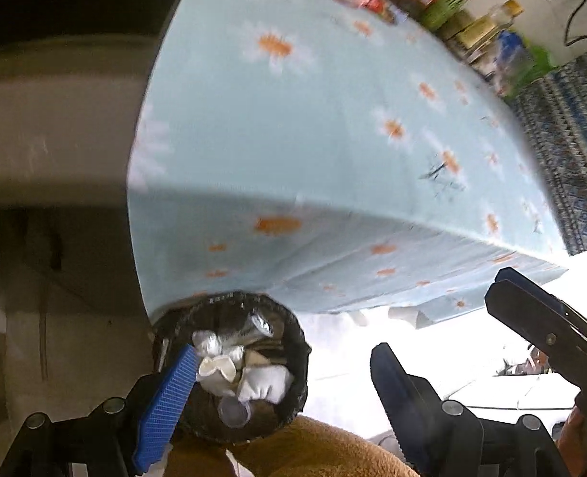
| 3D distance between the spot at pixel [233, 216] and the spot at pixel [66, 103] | 105 millimetres |
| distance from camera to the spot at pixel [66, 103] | 99 millimetres |
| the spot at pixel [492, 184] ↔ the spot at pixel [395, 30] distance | 239 millimetres |
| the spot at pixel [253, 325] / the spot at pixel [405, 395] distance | 408 millimetres |
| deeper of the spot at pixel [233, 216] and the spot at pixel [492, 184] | the spot at pixel [492, 184] |
